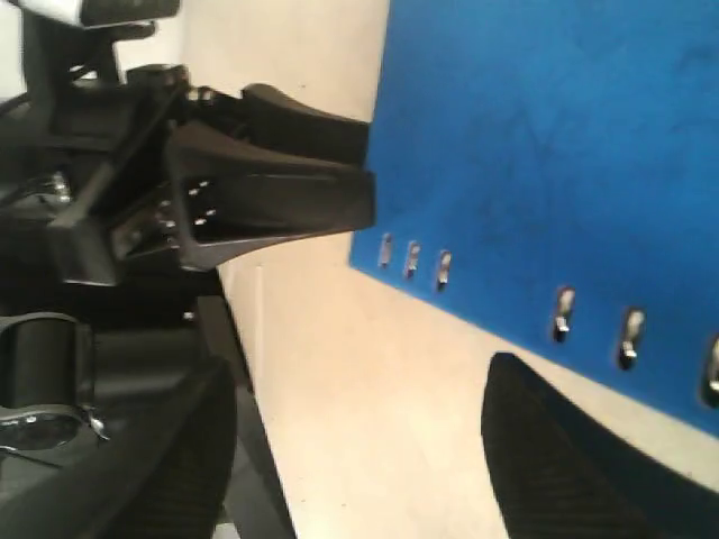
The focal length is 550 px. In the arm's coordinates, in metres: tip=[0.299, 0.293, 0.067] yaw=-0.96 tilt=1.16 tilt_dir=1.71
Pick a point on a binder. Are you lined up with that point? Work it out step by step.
Binder: pixel (539, 147)
Spot straight below the gripper: (608, 374)
Error right in the image ≈ -0.002 m
Error up in the image ≈ 0.062 m
Image right, in the arm's axes = (cos(yaw), sin(yaw)) = (cos(-0.96), sin(-0.96)) = (0.574, -0.819)
Image up, in the arm's axes = (-sin(yaw), cos(yaw)) = (0.819, 0.574)
Move = error right × image right + error up × image up = -0.002 × (0.574, -0.819) + 0.062 × (0.819, 0.574) = (0.050, 0.037) m
Target = tip + move = (0.299, 0.293) + (0.050, 0.037) = (0.349, 0.330) m
Length of the move = √(0.050² + 0.037²) = 0.062 m
Lined up (within 0.02 m)? 0.062 ≥ 0.02, so no
